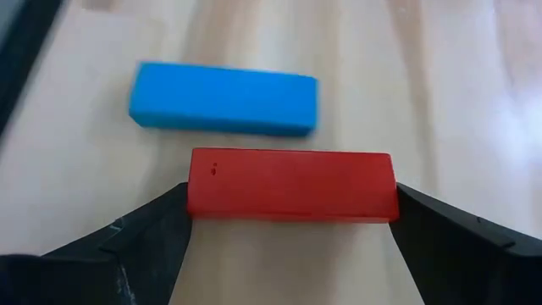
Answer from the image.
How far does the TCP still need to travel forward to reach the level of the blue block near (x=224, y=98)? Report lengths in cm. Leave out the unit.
1.6
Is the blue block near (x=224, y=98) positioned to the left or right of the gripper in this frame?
left
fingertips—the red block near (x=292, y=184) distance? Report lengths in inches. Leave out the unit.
0.6
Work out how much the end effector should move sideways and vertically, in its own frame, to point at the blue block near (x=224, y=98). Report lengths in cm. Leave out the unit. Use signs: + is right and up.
-2.9, 3.6
